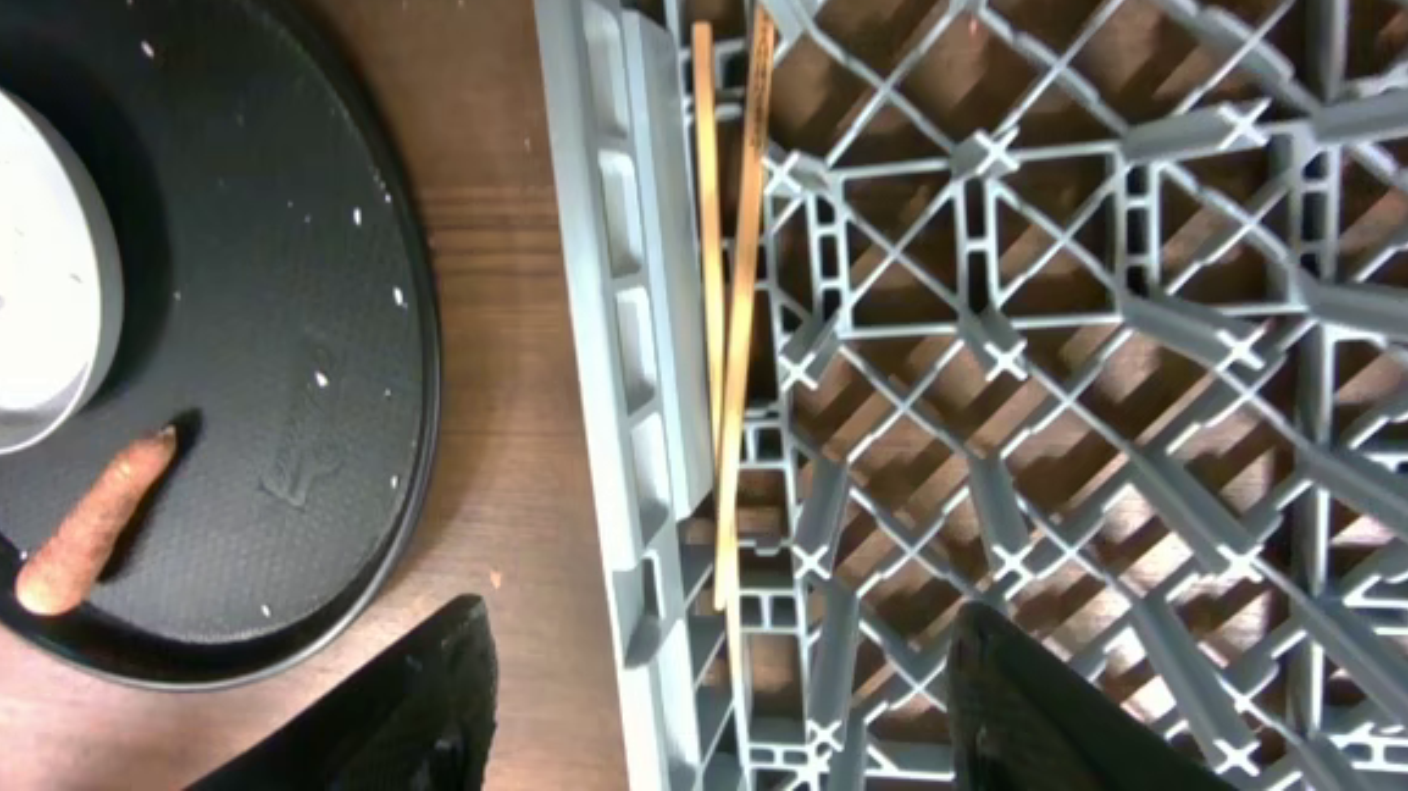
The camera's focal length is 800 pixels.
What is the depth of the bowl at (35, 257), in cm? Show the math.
Real size ≈ 16.6 cm
Edges: (28, 106), (28, 445)
Apparent size = 445 - 106 = 339 px
Depth = focal length * real size / apparent size = 800 * 16.6 / 339 = 39.2 cm
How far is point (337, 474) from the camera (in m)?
0.36
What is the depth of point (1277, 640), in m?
0.27
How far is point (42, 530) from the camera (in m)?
0.42
